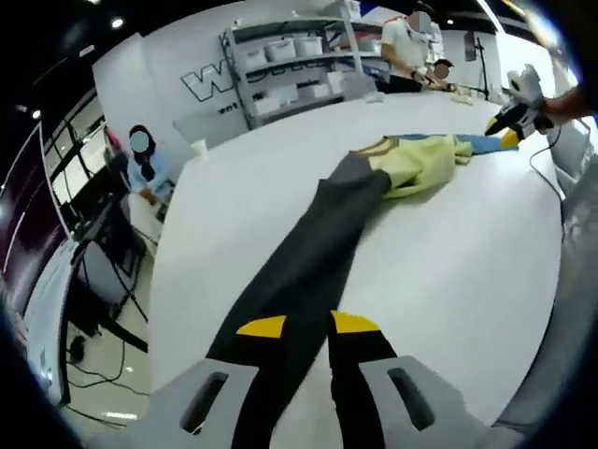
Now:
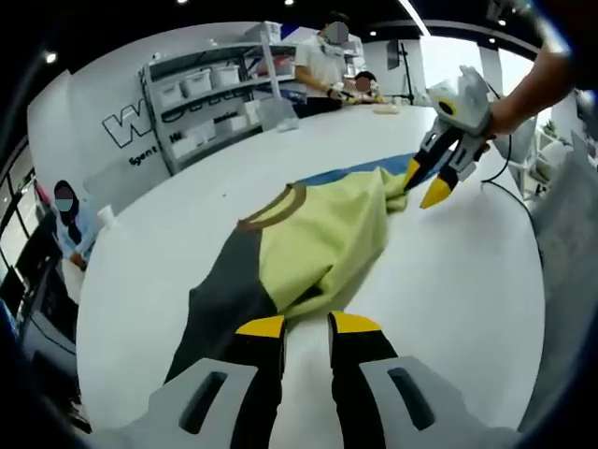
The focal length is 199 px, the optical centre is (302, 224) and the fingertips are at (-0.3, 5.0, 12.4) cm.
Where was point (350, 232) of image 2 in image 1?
[432, 160]
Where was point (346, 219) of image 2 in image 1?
[429, 155]
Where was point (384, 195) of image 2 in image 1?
[454, 151]
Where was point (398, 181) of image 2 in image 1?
[465, 146]
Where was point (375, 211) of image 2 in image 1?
[447, 156]
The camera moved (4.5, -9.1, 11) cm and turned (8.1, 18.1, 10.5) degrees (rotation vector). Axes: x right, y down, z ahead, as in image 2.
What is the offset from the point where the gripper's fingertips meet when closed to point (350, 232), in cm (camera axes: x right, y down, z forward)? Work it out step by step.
Same point in image 1: (432, 160)
Lens distortion: too large to triangulate
Depth ≈ 18.2 cm
Right of the camera = (x - centre x) · depth / focal length = (350 - 302) · 18.2 / 199 = 4.4 cm
Down from the camera = (y - centre y) · depth / focal length = (232 - 224) · 18.2 / 199 = 0.7 cm
From the fingertips = (right, down, depth) - fingertips = (4.4, 0.7, 18.2) - (-0.3, 5.0, 12.4) = (4.7, -4.3, 5.8) cm
Is that point where the fingertips would close? no
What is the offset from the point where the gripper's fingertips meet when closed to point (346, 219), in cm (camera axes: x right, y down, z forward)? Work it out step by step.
Same point in image 1: (429, 155)
Lens distortion: too large to triangulate
Depth ≈ 20.1 cm
Right of the camera = (x - centre x) · depth / focal length = (346 - 302) · 20.1 / 199 = 4.4 cm
Down from the camera = (y - centre y) · depth / focal length = (219 - 224) · 20.1 / 199 = -0.5 cm
From the fingertips = (right, down, depth) - fingertips = (4.4, -0.5, 20.1) - (-0.3, 5.0, 12.4) = (4.7, -5.5, 7.7) cm
Is that point where the fingertips would close? no
